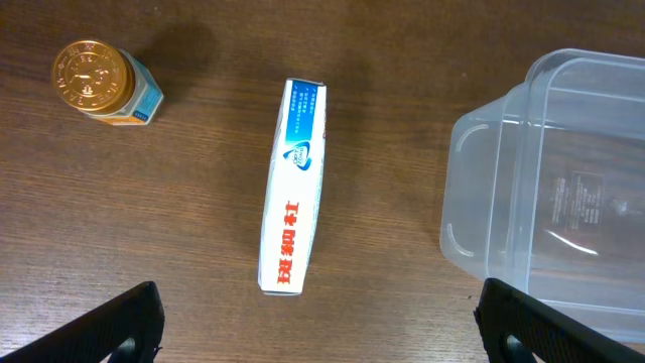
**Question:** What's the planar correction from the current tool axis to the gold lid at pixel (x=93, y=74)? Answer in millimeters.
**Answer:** The gripper should go 122 mm to the left and 48 mm up.

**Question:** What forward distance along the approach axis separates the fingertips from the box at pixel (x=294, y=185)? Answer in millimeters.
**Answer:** Approximately 96 mm.

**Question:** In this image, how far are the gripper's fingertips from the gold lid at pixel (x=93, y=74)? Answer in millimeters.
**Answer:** 171 mm from the fingertips.

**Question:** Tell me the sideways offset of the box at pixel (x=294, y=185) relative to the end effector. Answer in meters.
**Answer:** From here, 0.016 m to the left.

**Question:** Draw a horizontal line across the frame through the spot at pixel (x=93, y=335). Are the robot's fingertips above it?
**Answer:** Yes.

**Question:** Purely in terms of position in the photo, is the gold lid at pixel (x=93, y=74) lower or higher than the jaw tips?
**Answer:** In the photo, the gold lid at pixel (x=93, y=74) appears higher than the jaw tips.

